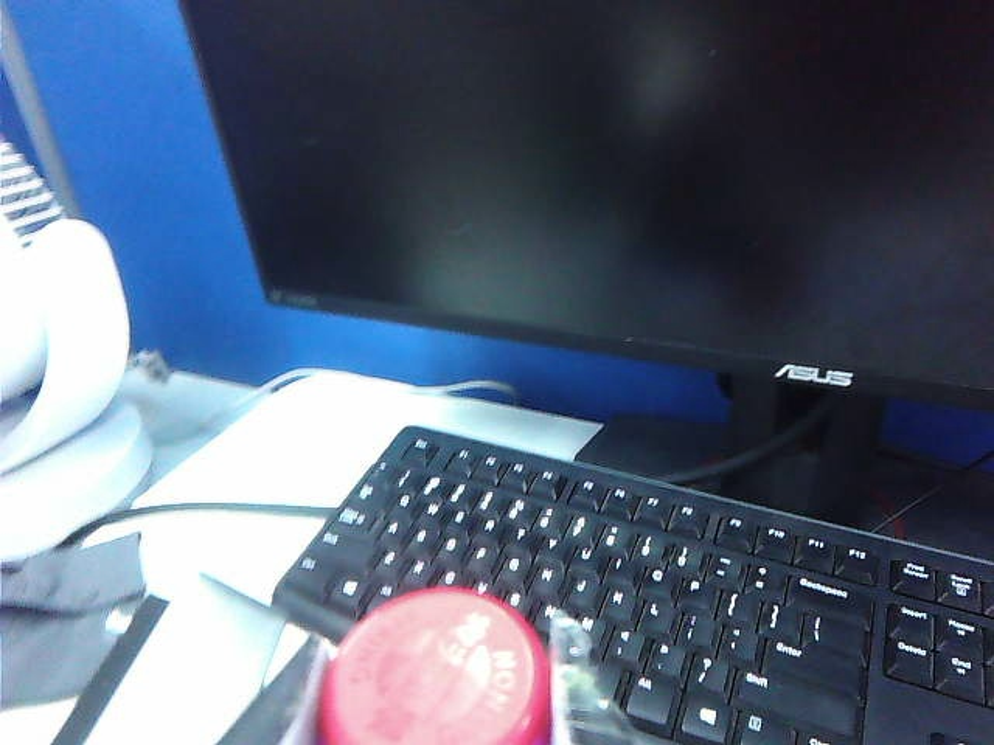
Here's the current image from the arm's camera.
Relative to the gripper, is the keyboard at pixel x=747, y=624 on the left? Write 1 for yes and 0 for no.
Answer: 0
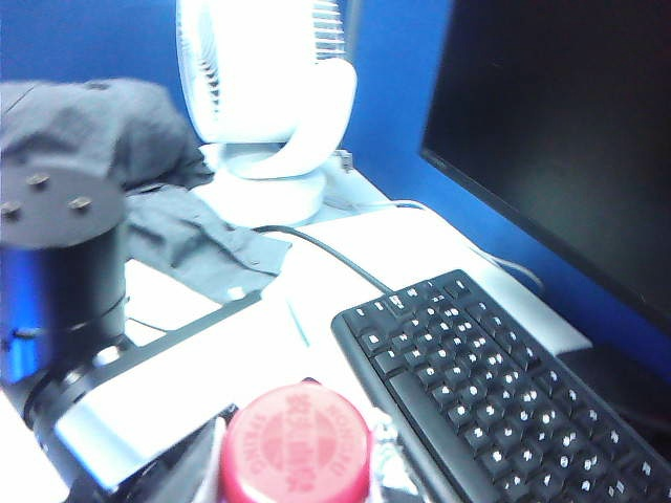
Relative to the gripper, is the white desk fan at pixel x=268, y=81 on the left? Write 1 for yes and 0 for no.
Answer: 1
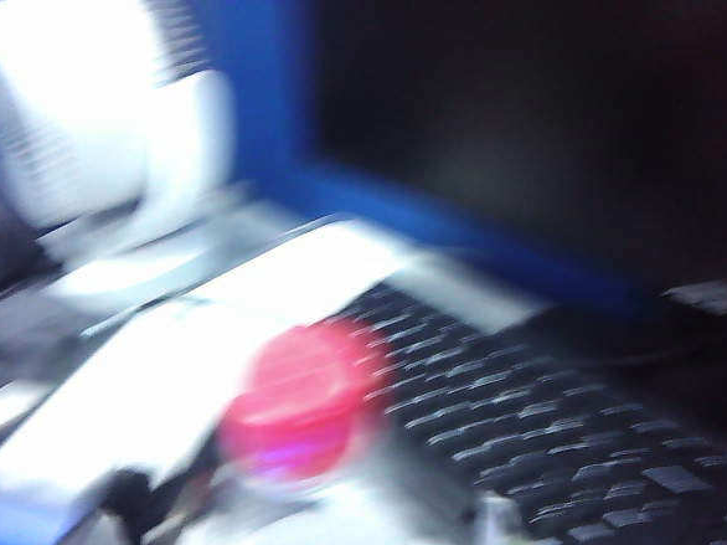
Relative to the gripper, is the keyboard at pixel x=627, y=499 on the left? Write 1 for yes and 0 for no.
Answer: 0
